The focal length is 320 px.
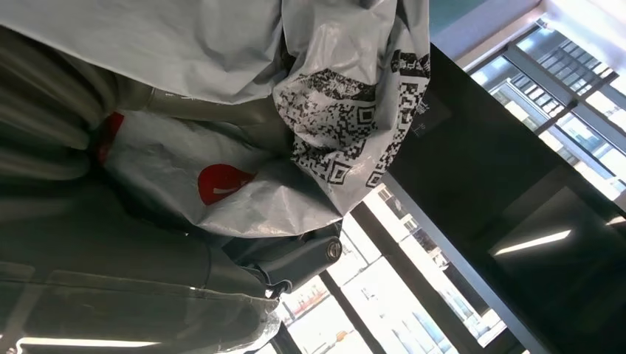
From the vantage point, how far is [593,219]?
0.303m

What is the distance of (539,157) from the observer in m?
0.331

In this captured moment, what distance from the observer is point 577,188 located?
0.316 meters

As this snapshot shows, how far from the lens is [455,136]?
349 millimetres

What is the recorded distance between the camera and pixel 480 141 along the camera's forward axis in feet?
1.126

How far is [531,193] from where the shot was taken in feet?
1.046

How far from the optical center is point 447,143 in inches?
13.65
